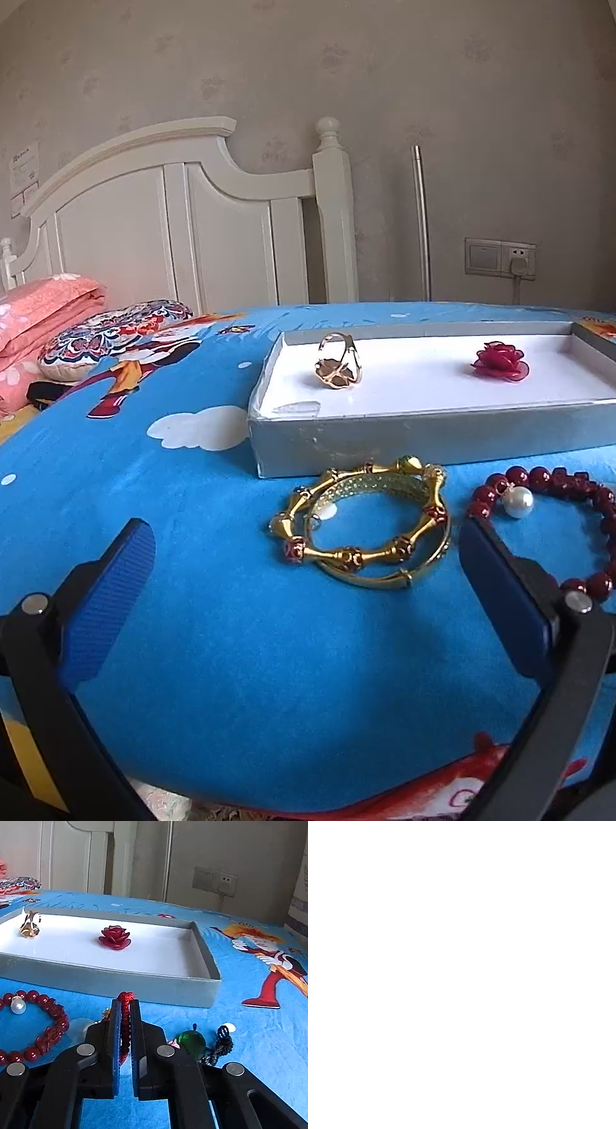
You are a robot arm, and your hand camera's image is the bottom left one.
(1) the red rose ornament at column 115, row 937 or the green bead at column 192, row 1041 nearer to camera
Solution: The green bead
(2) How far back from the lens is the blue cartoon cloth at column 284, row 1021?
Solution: Approximately 20.4 cm
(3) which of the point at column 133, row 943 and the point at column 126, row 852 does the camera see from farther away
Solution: The point at column 126, row 852
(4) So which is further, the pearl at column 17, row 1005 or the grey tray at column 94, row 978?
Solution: The grey tray
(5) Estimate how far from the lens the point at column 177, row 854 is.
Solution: Approximately 79.8 cm
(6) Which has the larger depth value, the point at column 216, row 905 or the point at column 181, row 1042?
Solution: The point at column 216, row 905
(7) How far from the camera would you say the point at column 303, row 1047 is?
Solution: Approximately 17.1 cm
